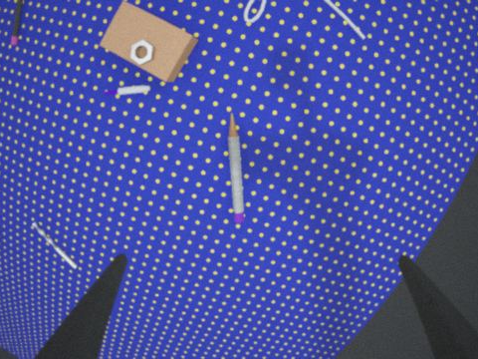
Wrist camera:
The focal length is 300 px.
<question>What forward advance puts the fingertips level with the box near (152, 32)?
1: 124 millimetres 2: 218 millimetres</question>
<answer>2</answer>
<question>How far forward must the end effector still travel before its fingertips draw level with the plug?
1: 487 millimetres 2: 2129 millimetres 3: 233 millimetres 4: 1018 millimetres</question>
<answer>3</answer>
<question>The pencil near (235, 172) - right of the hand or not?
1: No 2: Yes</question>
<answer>1</answer>
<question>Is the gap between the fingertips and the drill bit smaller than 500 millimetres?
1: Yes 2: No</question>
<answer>1</answer>
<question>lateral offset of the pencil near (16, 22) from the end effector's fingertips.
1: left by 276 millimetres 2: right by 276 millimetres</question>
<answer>1</answer>
